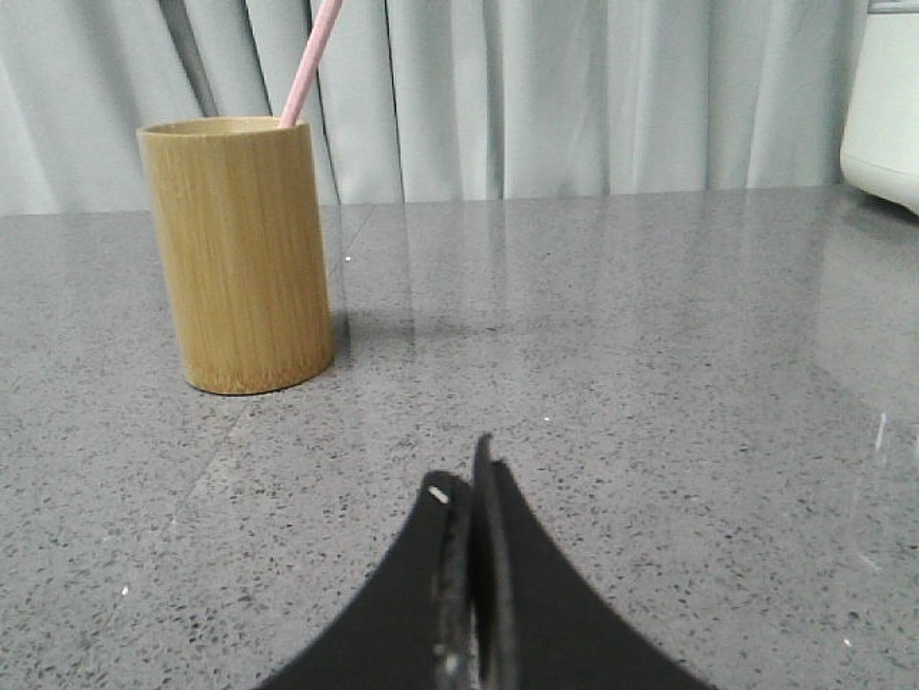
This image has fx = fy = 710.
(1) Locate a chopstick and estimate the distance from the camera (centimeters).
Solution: (312,61), 32 centimetres
